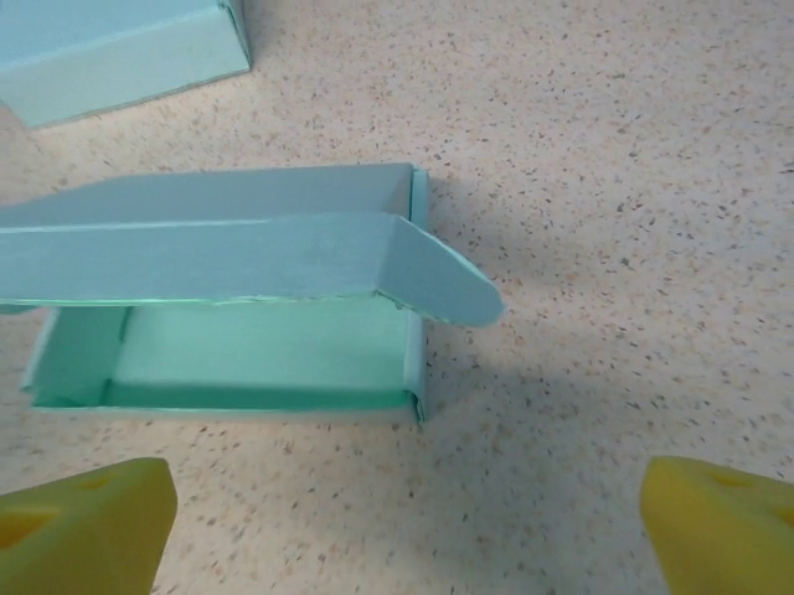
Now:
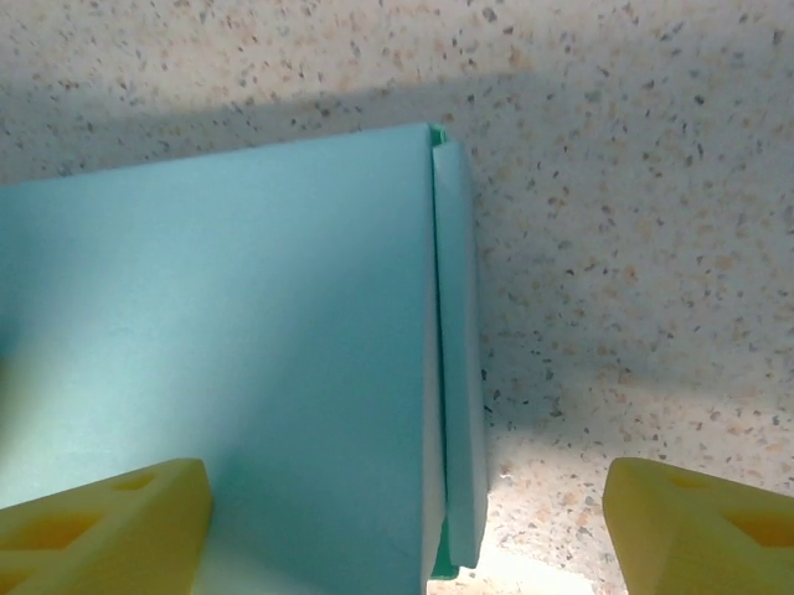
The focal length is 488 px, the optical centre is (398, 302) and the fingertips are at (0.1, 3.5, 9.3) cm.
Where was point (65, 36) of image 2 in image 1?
[171, 145]
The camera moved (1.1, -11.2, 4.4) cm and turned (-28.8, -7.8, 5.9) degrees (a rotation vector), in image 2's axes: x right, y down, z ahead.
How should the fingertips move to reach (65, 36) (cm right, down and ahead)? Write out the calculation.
Match in image 1: (171, 145)
Lens distortion: small
Corrected for the turn = (171, 145) rotated by (28.8, 7.8, -5.9) degrees = (152, -154)
Shift in y = -154 - 36 = -190 px
Pixels from centre = -154 - 302 = -456 px
Depth = (focal length * move down - pixels from centre * move ahead) / shift = (488 * (-11.2) - (-456) * 4.4) / (-190) = (-5465.6 - (-2006.4)) / (-190) = -3459.2 / (-190) = 18.2 cm
Right of the camera: about -12.6 cm
Down from the camera: about -10.1 cm
From the fingertips = (right, down, depth) - fingertips = (-12.6, -10.1, 18.2) - (0.1, 3.5, 9.3) = (-12.7, -13.6, 8.9) cm
Is that point where the fingertips would close? no
